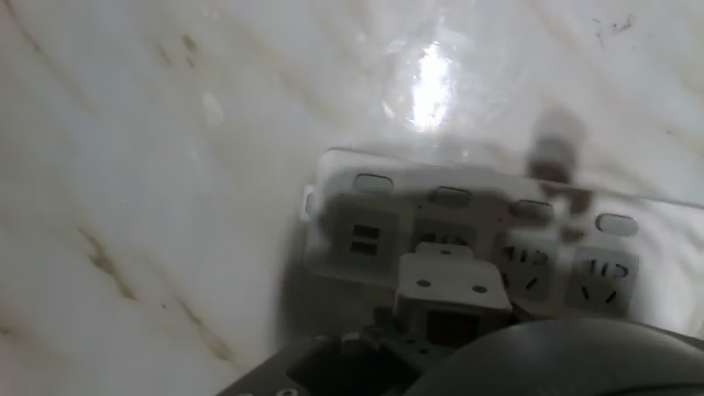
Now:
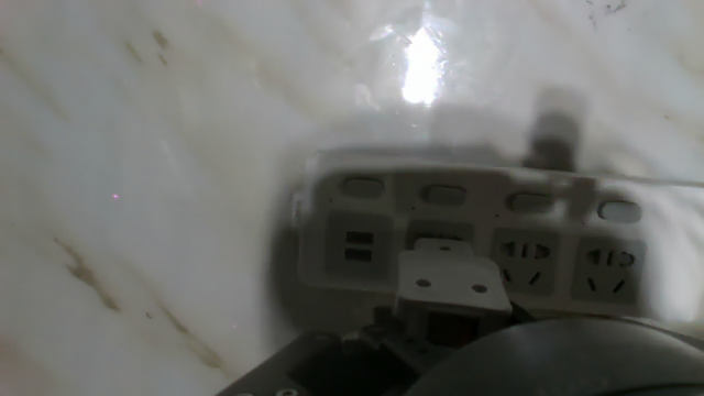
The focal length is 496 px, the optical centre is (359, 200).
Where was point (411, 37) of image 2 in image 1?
[426, 49]
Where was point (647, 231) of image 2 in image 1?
[641, 246]
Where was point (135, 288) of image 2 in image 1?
[152, 279]
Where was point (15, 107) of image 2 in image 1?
[48, 102]
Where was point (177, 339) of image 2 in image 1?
[190, 330]
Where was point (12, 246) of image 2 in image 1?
[37, 234]
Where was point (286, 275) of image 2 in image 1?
[297, 272]
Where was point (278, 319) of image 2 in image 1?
[287, 314]
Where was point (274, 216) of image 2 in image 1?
[288, 215]
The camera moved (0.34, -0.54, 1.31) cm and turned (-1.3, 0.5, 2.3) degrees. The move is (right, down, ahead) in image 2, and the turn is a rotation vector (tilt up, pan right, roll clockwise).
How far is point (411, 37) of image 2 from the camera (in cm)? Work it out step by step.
Same point in image 1: (426, 49)
Lens distortion: small
Corrected for the turn = (426, 49) rotated by (1.3, -0.5, -2.3) degrees = (416, 34)
Disparity in x = 416 - 411 = 5 px, too small to triangulate
Depth by eye ~ 26.4 cm
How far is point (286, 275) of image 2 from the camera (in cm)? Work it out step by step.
Same point in image 1: (297, 272)
Lens distortion: small
Corrected for the turn = (297, 272) rotated by (1.3, -0.5, -2.3) degrees = (296, 263)
Disparity in y = 263 - 275 = -12 px
Pixels from centre = 263 - 200 = 63 px
Depth = (focal length * move down - pixels from centre * move ahead) / disparity = (496 * (-0.54) - 63 * 1.31) / (-12) = (-267.84 - 82.53) / (-12) = -350.37 / (-12) = 29.2 cm
